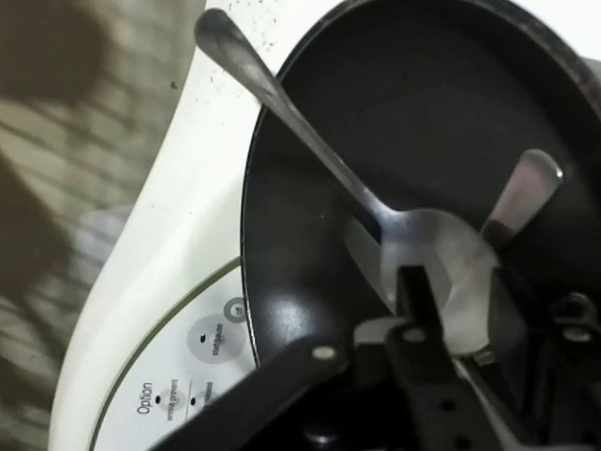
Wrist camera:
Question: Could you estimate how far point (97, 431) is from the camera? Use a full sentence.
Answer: Looking through the camera, point (97, 431) is about 43.7cm away.

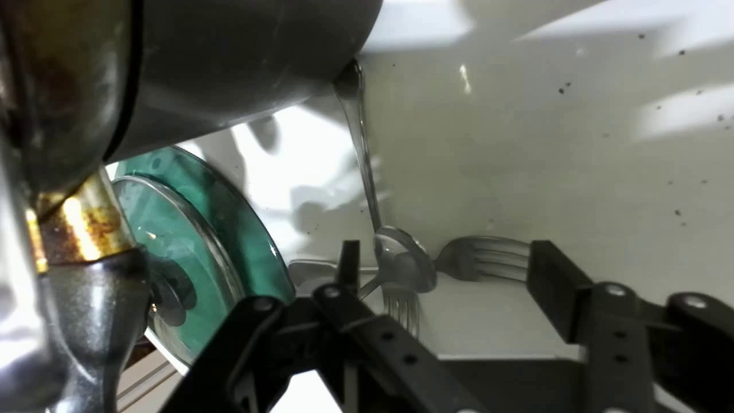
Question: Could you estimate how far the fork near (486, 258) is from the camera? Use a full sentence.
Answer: Looking through the camera, the fork near (486, 258) is about 20.6cm away.

